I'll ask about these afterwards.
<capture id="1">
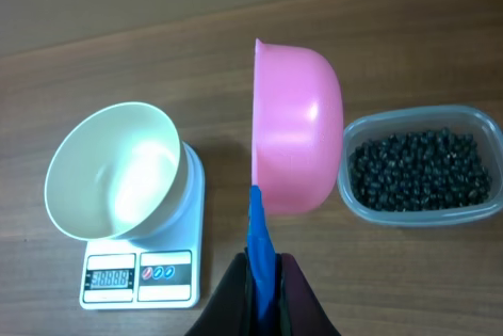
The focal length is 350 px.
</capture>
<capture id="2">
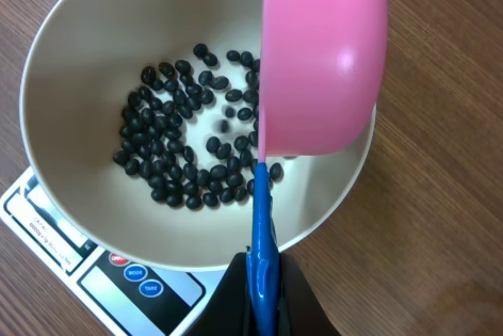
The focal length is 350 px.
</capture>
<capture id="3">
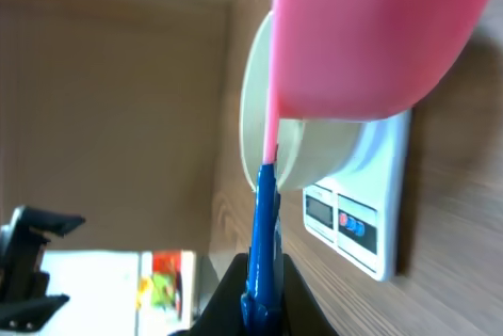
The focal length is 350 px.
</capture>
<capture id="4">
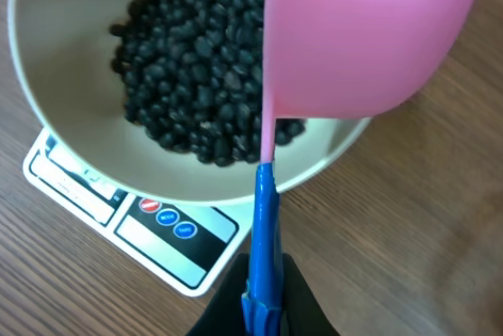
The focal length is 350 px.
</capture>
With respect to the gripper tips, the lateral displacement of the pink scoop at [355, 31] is 2.0 centimetres right.
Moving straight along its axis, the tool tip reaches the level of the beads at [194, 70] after 11.5 centimetres.
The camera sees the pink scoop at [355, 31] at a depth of 7.7 centimetres.
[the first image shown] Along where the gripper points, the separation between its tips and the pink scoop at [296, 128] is 3.1 centimetres.
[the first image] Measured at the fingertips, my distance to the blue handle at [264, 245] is 1.7 centimetres.
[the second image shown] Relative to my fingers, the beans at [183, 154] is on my left.
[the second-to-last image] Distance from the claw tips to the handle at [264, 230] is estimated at 2.5 centimetres.
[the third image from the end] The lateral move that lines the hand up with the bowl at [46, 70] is 10.7 centimetres left.
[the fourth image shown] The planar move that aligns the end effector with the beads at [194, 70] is 3.9 centimetres left and 3.0 centimetres up.
